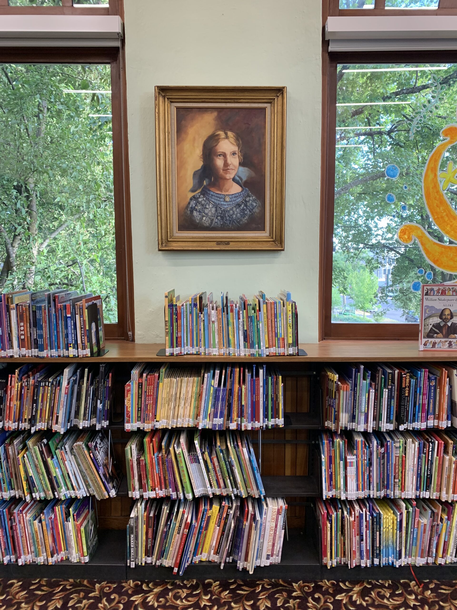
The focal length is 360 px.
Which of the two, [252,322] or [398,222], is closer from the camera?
[252,322]

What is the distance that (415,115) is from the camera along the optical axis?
2.07 metres

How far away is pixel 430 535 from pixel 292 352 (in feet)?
3.77

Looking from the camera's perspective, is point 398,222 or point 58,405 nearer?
point 58,405

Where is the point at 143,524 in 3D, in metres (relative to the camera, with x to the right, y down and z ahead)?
(-0.41, 1.07, 1.78)

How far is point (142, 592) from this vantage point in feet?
5.72

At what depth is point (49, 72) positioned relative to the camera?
204 cm

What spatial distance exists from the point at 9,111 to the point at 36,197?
1.61 ft

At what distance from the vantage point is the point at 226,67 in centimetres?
191

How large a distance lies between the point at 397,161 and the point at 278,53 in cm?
88

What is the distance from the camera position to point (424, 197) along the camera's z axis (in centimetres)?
210

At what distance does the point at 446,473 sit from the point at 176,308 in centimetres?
152

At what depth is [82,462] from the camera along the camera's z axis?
178 cm

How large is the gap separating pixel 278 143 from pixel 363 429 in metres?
1.52

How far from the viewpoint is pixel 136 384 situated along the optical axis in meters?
1.73

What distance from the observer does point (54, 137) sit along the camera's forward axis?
2070mm

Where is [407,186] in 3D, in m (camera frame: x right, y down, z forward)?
(1.03, -0.68, 2.09)

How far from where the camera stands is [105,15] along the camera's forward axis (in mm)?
1923

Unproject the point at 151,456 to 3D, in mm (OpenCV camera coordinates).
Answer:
(-369, 727, 1744)

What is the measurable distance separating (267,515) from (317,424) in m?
0.50
